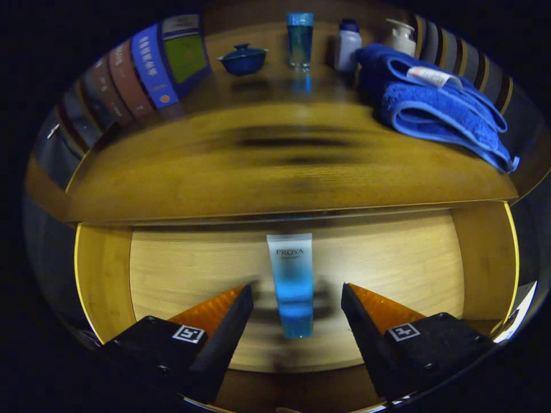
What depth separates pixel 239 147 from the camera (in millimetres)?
132

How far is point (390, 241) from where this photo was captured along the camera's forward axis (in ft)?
0.491

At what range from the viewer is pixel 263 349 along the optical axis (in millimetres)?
119

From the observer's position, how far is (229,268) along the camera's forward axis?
15.7 centimetres

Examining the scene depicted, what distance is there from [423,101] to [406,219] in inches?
5.21

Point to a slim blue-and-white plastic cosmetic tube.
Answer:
[291, 283]

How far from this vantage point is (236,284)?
15.0 cm

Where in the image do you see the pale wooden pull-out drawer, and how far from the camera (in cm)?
[385, 269], 13.9 cm

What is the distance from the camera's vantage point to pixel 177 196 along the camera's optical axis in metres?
0.117

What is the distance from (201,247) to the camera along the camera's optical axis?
0.554 ft

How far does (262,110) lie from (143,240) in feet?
0.677

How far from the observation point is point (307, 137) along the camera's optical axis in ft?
0.422

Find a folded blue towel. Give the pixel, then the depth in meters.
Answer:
[431, 109], 0.086 meters

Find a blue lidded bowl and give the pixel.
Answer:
[243,59]

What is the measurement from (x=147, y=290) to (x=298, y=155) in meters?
0.218

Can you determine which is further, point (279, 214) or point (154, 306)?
point (154, 306)

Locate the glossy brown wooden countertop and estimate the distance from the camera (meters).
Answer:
(270, 171), 0.117 meters

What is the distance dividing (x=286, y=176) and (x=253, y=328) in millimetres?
145

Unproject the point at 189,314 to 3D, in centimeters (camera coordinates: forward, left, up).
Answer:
(8.5, 5.4, -7.1)

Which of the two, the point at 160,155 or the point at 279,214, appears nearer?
the point at 279,214

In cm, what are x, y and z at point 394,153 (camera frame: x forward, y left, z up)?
(11.4, -8.7, 4.7)
